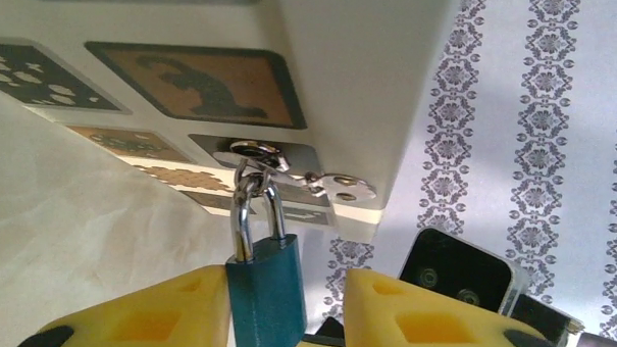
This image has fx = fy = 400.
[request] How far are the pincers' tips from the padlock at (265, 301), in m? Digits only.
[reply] 0.006
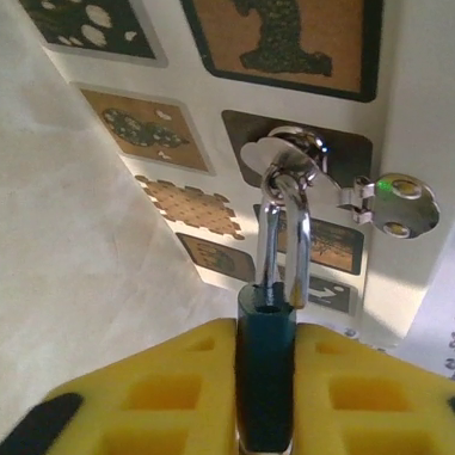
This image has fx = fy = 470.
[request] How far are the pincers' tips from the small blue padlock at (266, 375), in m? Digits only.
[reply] 0.014
